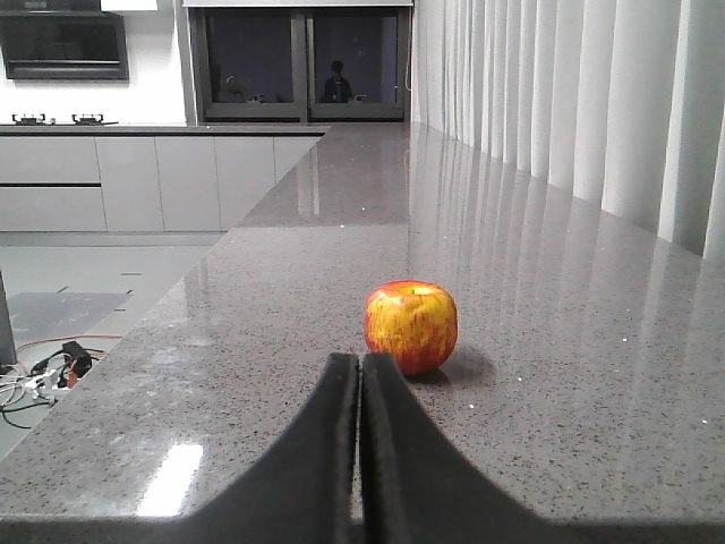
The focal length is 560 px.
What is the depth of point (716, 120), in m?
0.777
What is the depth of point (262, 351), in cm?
46.6
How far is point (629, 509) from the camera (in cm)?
28.6
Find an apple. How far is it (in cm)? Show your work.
Pixel: (410, 326)
Opposite edges: (411, 280), (411, 375)
Span in the image = 375 - 280 = 95 px
Actual span ≈ 7.3 cm
Distance = focal length * actual span / span in the image = 560 * 7.3 / 95 = 43.0 cm
